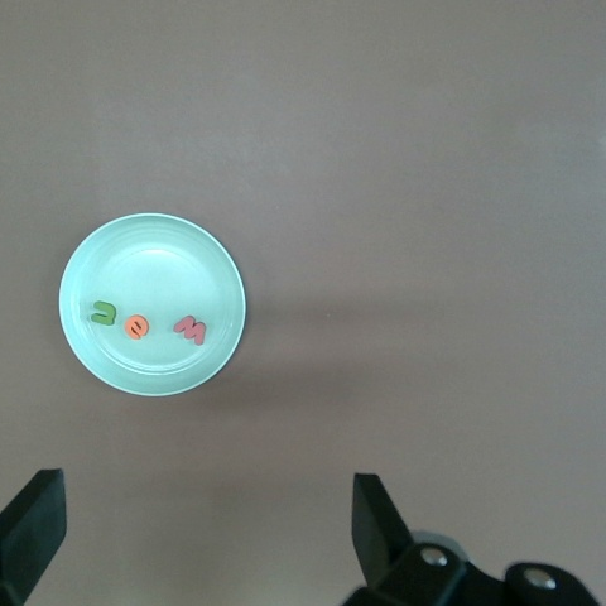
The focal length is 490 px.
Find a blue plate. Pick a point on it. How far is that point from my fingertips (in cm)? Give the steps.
Where the fingertips would meet: at (213, 482), depth ≈ 16.4 cm
Blue plate: at (150, 289), depth ≈ 53.9 cm
Forward = object depth - fingertip depth = 53.9 - 16.4 = 37.5 cm
Right of the fingertips ≈ -9.4 cm
Down from the fingertips ≈ -7.7 cm
Straight-line distance = sqrt(forward^2 + right^2 + down^2) = sqrt(37.5^2 + (-9.4)^2 + (-7.7)^2) = 39.4 cm
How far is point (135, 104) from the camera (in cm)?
51.1
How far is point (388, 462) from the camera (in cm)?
57.4
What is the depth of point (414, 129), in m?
0.516
